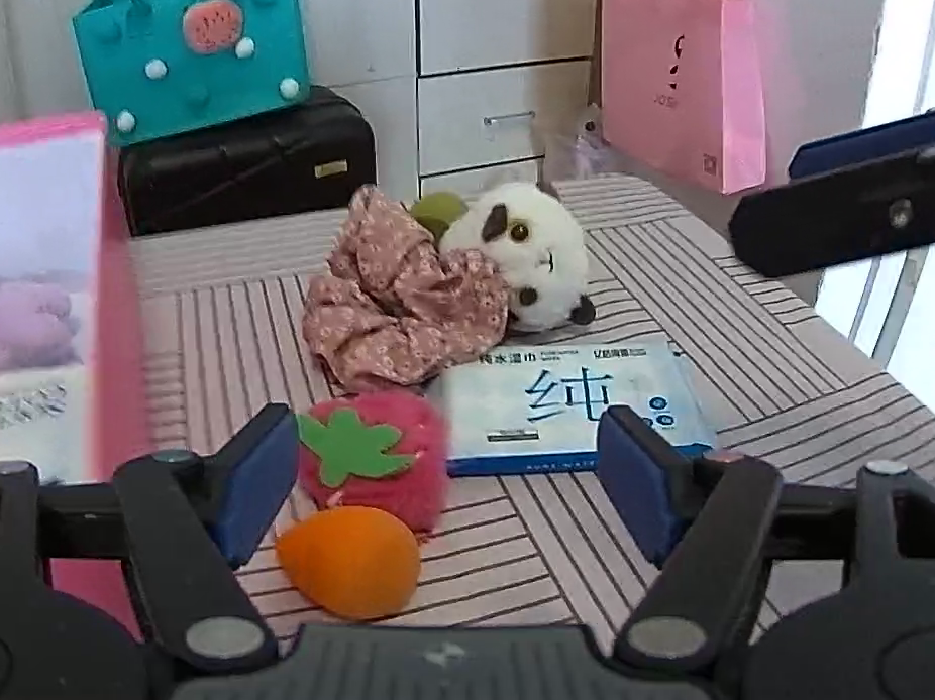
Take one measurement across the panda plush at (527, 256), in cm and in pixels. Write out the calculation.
Actual span ≈ 8.9 cm
Edge pixels: (476, 199), (588, 323)
Span in pixels = √((588 - 476)² + (323 - 199)²) = 167 px
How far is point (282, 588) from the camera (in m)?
0.254
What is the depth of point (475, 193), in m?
1.415
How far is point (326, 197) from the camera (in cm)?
104.6
